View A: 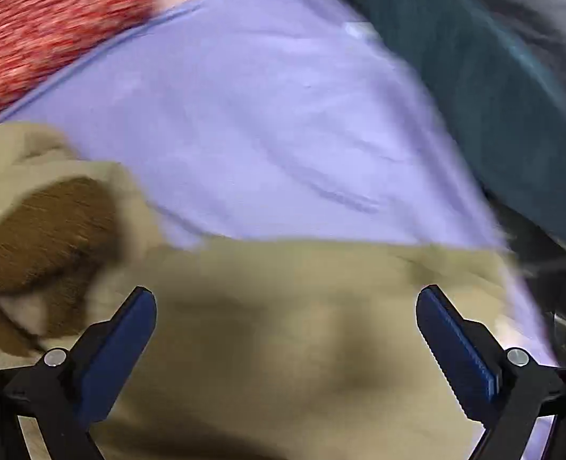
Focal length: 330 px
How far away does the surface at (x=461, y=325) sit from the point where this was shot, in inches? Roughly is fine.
3 in.
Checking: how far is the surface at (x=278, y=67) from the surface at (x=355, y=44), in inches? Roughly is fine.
Roughly 4 in.
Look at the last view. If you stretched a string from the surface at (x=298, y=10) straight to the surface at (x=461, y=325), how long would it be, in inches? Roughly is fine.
About 15 in, straight-line.
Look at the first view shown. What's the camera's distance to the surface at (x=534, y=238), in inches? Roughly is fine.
Estimated at 29 in.
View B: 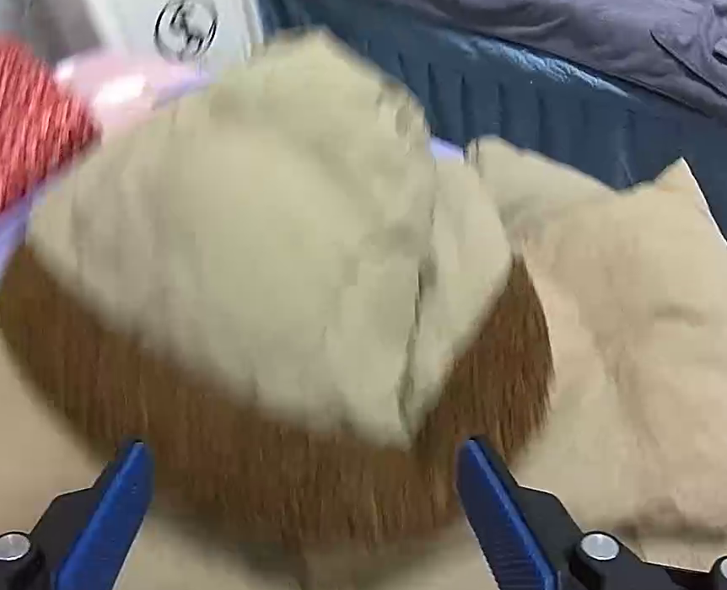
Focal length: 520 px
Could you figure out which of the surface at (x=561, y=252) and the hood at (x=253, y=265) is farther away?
The surface at (x=561, y=252) is further away.
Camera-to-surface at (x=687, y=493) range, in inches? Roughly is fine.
Approximately 7 in.
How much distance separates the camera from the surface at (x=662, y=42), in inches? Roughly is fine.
It's 23 in away.
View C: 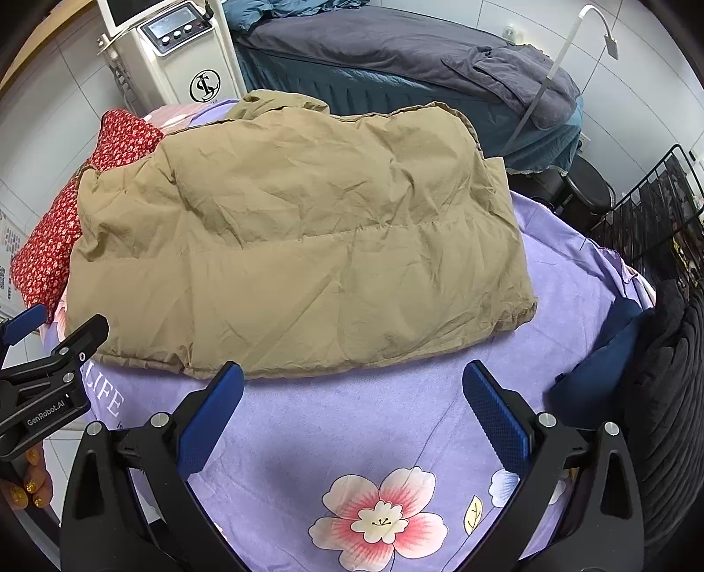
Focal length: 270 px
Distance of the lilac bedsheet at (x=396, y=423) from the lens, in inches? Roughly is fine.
Its depth is about 11 in.
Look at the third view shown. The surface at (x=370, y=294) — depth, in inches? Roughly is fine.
About 9 in from the camera.
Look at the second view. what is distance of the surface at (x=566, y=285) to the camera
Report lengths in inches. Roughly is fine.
Estimated at 10 in.
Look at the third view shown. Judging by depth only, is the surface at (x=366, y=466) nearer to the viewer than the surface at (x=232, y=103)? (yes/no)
yes
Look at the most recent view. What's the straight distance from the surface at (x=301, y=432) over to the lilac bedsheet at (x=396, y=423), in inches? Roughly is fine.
It comes to 4 in.
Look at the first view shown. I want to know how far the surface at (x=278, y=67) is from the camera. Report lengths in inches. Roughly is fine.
I'd estimate 12 in.
